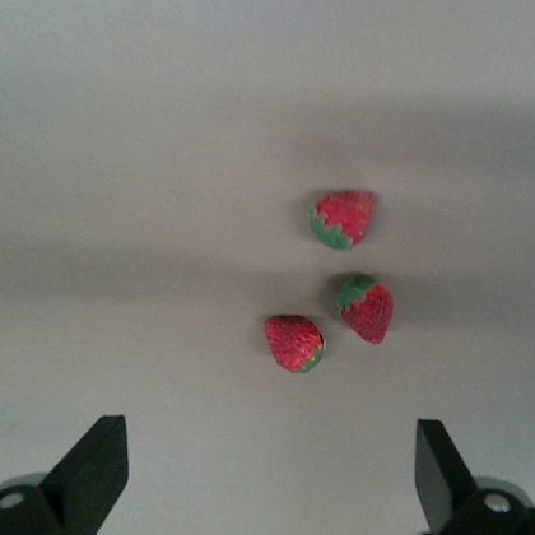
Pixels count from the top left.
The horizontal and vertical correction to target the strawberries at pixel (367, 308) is 4.4 centimeters to the right and 1.5 centimeters up.
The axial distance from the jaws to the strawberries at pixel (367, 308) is 11.0 centimeters.
